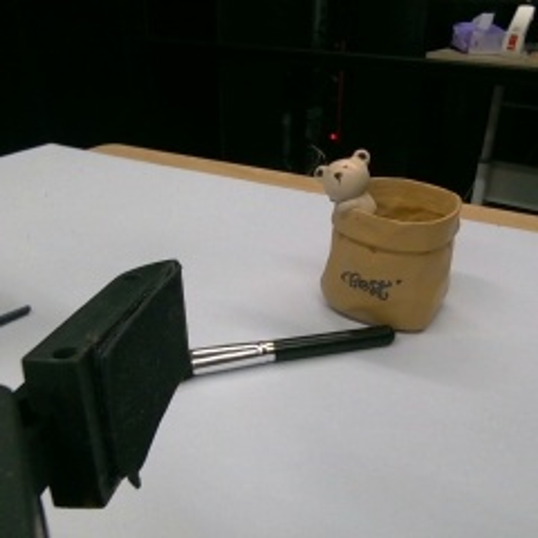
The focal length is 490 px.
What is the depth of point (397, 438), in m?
0.24
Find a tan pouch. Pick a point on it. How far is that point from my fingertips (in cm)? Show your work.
Where the fingertips would meet: at (369, 297), depth ≈ 11.2 cm
Tan pouch: at (393, 258), depth ≈ 28.1 cm
Forward = object depth - fingertip depth = 28.1 - 11.2 = 16.9 cm
Right of the fingertips ≈ 2.7 cm
Down from the fingertips ≈ -1.2 cm
Distance = √(forward² + right² + down²) = √(16.9² + 2.7² + (-1.2)²) = 17.2 cm
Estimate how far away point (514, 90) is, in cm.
159.9
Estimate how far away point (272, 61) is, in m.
1.25
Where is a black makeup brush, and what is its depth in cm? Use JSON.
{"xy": [294, 346], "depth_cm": 28.0}
